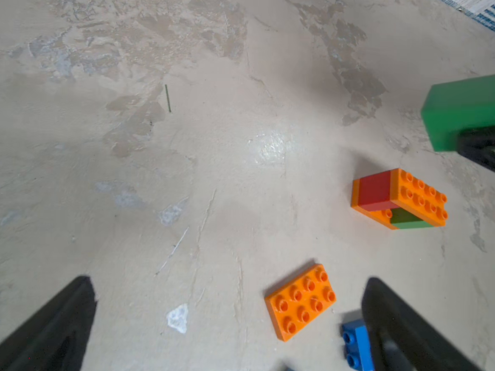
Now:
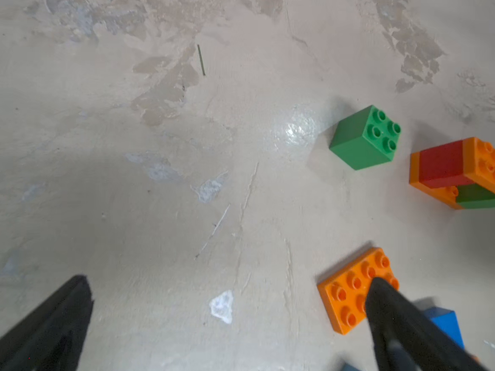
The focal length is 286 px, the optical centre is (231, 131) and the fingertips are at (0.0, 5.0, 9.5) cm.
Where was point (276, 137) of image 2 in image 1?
[232, 166]
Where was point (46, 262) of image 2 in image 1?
[20, 280]
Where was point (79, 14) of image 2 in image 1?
[59, 58]
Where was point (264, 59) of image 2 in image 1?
[225, 97]
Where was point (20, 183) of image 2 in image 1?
out of view
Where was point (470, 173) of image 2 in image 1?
[394, 199]
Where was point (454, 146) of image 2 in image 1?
[385, 175]
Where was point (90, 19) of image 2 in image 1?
[68, 62]
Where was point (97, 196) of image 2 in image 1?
[68, 220]
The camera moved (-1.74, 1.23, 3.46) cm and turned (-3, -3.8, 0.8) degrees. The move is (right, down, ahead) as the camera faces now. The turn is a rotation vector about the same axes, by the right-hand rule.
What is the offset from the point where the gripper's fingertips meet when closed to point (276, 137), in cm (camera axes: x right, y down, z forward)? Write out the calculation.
Match in image 1: (232, 166)
Lens distortion: small
Corrected for the turn = (232, 166) rotated by (3, 3.8, -0.8) degrees = (251, 151)
Parallax in x = 251 − 276 = -25 px
Pixels from centre = 251 − 231 = 20 px
Depth = (focal length × move right − pixels from centre × move ahead) / parallax = (286 × (-1.74) − 20 × 3.46) / (-25) = (-497.64 − 69.2) / (-25) = -566.84 / (-25) = 22.7 cm
Right of the camera = (x − centre x) × depth / focal length = (276 − 231) × 22.7 / 286 = 3.6 cm
Down from the camera = (y − centre y) × depth / focal length = (137 − 131) × 22.7 / 286 = 0.5 cm
From the fingertips = (right, down, depth) − fingertips = (3.6, 0.5, 22.7) − (0.0, 5.0, 9.5) = (3.6, -4.5, 13.2) cm
Between the fingers? no
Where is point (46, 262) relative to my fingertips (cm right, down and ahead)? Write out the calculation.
Match in image 1: (20, 280)
Lens distortion: small
Corrected for the turn = (20, 280) rotated by (3, 3.8, -0.8) degrees = (54, 258)
Parallax in x = 54 − 46 = 8 px, too small to triangulate
Depth by eye ≈ 15.7 cm
Right of the camera ≈ -10.1 cm
Down from the camera ≈ 6.8 cm
From the fingertips = (right, down, depth) − fingertips = (-10.1, 6.8, 15.7) − (0.0, 5.0, 9.5) = (-10.1, 1.8, 6.2) cm
Between the fingers? no
